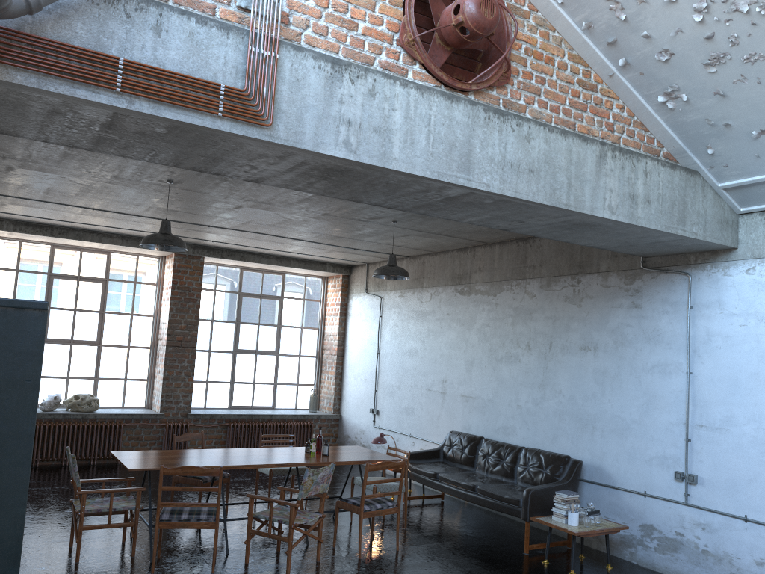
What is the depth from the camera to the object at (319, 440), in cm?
797.5
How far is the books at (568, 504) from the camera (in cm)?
726.6
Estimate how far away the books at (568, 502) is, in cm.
726.6
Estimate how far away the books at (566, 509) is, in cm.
726.1
